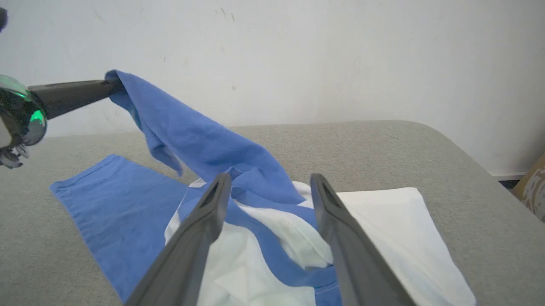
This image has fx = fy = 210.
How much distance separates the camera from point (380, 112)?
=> 22.4 inches
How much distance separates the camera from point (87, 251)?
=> 8.6 inches
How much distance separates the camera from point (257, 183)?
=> 8.9 inches
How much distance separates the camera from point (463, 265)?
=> 7.7 inches
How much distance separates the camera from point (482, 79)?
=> 19.8 inches
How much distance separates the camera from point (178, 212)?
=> 9.6 inches
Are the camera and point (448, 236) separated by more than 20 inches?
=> no
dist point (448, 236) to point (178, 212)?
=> 11.9 inches
